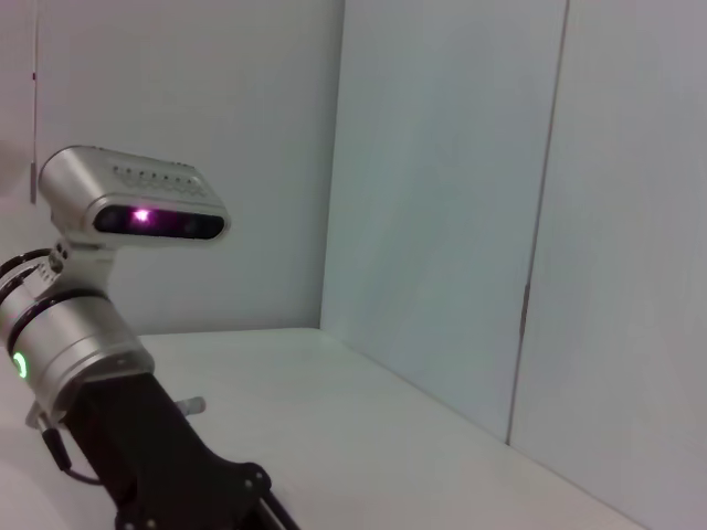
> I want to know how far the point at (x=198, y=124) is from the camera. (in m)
Looks like 0.800 m.
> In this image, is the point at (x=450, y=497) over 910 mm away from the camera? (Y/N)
N.
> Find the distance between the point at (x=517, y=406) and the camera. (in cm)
64.0 cm.
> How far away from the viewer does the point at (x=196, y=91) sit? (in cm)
79.0 cm or so.
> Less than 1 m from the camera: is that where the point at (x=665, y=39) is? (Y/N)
Y.
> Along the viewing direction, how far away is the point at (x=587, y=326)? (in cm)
It's 57.2 cm away.
